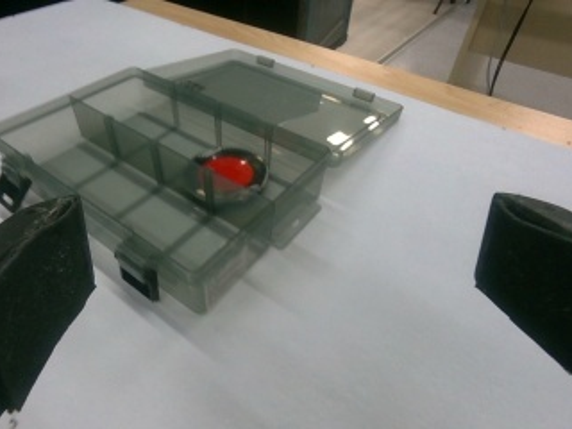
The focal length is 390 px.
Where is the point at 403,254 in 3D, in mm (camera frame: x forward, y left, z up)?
(252, -73, -25)

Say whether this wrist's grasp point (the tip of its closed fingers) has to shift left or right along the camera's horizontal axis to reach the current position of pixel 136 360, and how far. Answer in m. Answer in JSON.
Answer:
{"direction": "left", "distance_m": 0.074}

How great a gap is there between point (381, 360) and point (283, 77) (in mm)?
302

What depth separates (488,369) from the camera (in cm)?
19.8

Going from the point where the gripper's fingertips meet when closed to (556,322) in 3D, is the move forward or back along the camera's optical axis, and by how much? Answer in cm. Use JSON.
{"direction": "back", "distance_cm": 3.9}

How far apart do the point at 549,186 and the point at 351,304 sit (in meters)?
0.20

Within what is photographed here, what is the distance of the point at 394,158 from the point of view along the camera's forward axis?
32.7 centimetres

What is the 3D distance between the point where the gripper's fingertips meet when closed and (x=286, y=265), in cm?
12.9

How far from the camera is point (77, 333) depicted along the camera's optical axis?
195 millimetres

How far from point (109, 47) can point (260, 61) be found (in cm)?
19.0

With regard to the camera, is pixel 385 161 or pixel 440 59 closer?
pixel 385 161

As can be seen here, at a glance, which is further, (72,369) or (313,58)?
(313,58)

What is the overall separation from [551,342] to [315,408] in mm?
128

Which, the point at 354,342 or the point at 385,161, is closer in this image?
the point at 354,342

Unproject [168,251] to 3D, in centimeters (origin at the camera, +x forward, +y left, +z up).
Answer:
(23.6, 7.3, -2.3)

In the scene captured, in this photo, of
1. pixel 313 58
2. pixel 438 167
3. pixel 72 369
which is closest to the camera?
pixel 72 369

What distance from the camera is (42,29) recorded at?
48.1 centimetres

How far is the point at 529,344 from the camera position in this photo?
21.0 centimetres

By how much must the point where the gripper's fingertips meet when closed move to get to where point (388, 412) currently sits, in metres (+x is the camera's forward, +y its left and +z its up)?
(0.067, -0.047, -0.083)

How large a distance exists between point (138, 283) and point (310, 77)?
0.28m

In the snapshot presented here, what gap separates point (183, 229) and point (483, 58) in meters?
1.53

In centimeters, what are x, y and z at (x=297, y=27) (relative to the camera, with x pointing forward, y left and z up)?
(166.2, -4.6, 79.8)

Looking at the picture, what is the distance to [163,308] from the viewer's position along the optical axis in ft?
0.69

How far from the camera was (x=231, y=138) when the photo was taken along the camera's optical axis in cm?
30.5

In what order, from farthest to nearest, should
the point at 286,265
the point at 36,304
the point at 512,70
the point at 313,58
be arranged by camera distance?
the point at 512,70, the point at 313,58, the point at 286,265, the point at 36,304

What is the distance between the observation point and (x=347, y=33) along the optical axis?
98.51 inches

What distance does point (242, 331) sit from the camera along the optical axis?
205 millimetres
